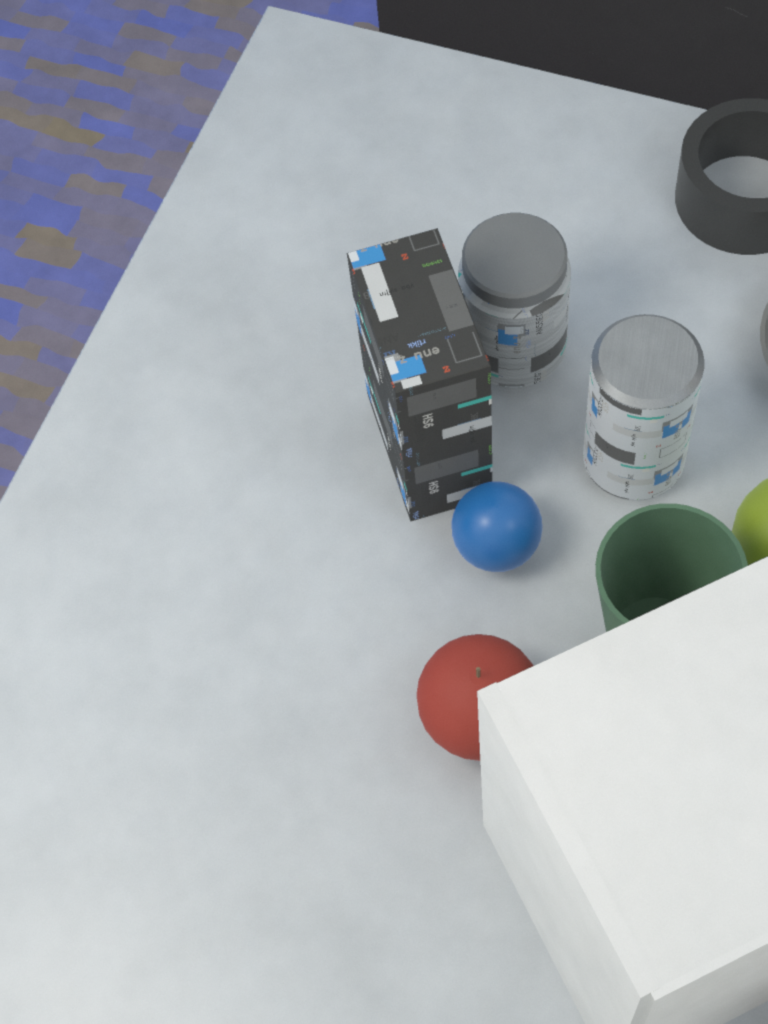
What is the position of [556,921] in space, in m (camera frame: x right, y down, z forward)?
(0.089, 0.211, 0.823)

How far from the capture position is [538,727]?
0.74m

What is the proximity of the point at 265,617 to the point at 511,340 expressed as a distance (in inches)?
9.28

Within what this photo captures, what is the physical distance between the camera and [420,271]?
931 millimetres

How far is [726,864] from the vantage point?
0.70 m

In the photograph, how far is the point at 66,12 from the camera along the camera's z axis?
7.098 ft

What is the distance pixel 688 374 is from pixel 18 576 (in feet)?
1.46

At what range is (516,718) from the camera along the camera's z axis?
741 millimetres

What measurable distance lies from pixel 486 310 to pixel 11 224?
1156mm

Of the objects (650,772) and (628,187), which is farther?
(628,187)

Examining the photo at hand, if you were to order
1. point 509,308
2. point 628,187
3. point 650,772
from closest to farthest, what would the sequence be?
point 650,772 → point 509,308 → point 628,187

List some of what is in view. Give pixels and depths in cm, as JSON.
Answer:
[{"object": "can", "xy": [641, 405], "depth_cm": 92.7}, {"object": "ball", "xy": [496, 526], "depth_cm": 97.1}]

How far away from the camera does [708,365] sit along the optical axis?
42.35 inches

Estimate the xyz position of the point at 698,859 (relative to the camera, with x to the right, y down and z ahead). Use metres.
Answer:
(0.139, 0.153, 0.705)

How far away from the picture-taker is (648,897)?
27.52 inches

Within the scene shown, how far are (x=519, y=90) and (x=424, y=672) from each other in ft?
1.61

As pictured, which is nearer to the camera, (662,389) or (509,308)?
(662,389)

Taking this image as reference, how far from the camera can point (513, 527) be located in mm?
972
